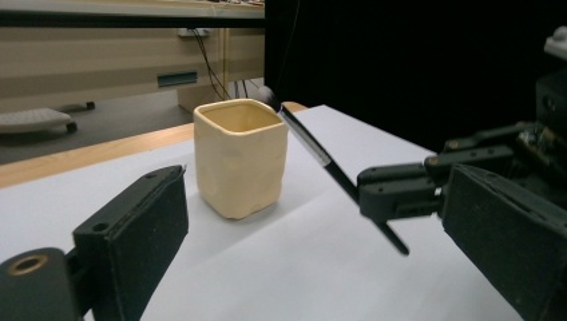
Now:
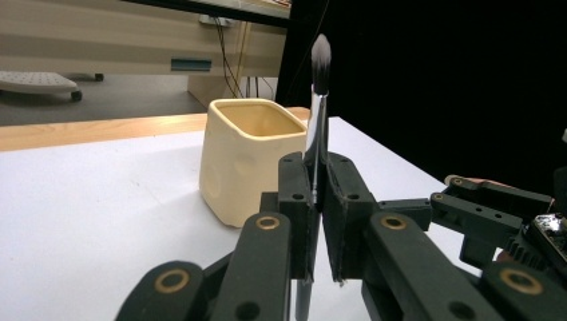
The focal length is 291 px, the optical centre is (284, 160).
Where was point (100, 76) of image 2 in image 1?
[92, 105]
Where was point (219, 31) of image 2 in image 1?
[199, 41]
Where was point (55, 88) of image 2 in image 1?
[50, 123]
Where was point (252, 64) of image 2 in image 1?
[236, 68]
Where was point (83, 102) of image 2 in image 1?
[79, 132]
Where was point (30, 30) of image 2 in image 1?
[16, 70]
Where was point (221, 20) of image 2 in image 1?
[199, 31]
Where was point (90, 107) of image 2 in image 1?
[86, 136]
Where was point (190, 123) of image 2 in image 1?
[184, 133]
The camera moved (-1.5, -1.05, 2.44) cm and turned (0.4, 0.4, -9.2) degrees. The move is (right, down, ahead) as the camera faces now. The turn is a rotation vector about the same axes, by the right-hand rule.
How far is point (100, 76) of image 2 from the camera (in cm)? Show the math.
In image 1: (92, 105)
Lens distortion: small
With the camera's turn undone = (92, 105) rotated by (-0.4, -0.4, 9.2) degrees = (101, 77)
Shift in x = 101 - 100 = 1 px, too small to triangulate
Estimated depth ≈ 194.8 cm
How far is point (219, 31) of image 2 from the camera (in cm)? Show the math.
In image 1: (199, 41)
Lens distortion: small
With the camera's turn undone = (199, 41) rotated by (-0.4, -0.4, 9.2) degrees = (217, 31)
Shift in x = 217 - 219 = -2 px, too small to triangulate
Estimated depth ≈ 145.0 cm
